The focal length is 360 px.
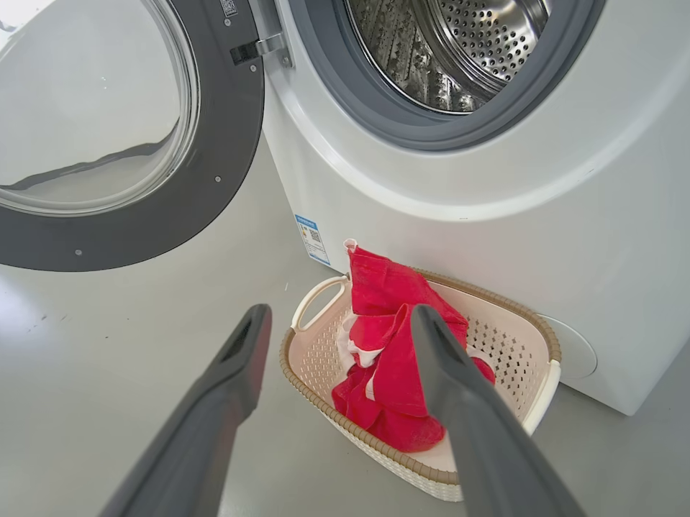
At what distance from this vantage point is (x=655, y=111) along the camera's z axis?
235 mm

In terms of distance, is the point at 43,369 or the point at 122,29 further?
the point at 43,369

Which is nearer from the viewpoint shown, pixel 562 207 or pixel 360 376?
pixel 562 207

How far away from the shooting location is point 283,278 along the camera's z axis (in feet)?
2.497

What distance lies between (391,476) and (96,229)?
1.557 ft

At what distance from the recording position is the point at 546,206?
32.4 centimetres

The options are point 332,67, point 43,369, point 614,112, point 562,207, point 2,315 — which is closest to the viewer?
point 614,112

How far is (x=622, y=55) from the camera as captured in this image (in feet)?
0.785

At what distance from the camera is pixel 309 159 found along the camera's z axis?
0.536 meters

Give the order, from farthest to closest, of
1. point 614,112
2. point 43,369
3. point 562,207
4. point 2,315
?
point 2,315 → point 43,369 → point 562,207 → point 614,112

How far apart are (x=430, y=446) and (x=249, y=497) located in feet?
0.776

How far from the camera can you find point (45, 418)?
0.631m

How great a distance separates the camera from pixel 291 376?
0.401 metres

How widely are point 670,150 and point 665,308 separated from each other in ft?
0.464

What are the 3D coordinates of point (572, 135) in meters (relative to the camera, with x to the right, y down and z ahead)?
(0.182, -0.099, 0.289)

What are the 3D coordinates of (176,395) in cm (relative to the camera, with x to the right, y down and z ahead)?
(-28.9, 23.5, 59.4)

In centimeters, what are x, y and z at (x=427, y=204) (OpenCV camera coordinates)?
(10.2, -6.7, 44.4)

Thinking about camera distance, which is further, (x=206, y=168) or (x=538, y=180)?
(x=206, y=168)

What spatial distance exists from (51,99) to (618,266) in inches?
22.15

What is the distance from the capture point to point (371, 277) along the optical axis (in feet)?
1.398

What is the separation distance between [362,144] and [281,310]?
366 mm

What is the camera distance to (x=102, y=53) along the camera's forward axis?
1.135 feet

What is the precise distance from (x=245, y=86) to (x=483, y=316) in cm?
41.4
